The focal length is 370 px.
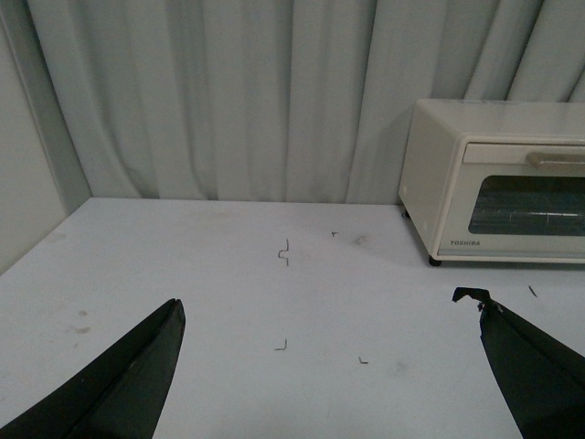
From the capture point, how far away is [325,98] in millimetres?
583

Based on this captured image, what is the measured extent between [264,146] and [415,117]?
0.25 metres

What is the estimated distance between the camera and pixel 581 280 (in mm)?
510

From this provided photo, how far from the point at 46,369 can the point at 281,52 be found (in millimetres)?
505

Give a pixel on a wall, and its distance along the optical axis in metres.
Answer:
(24, 183), 0.542 metres

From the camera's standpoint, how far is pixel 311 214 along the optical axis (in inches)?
26.24

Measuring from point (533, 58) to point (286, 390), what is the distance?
1.905 feet

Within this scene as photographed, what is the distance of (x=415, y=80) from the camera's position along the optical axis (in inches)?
22.22

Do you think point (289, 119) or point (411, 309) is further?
point (289, 119)

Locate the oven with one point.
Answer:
(494, 178)

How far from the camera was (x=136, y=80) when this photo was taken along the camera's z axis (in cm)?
57.8

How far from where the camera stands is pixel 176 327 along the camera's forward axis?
0.10 meters

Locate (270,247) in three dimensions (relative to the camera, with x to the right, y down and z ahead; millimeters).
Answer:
(-34, 35, 571)

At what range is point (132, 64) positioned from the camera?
0.56m

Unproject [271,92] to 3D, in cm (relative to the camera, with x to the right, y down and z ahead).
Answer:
(-3.2, -21.0, 58.1)

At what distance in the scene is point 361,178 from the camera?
2.158 ft

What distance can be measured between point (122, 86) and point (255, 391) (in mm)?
508

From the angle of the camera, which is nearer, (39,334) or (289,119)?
(39,334)

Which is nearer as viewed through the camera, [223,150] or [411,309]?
[411,309]
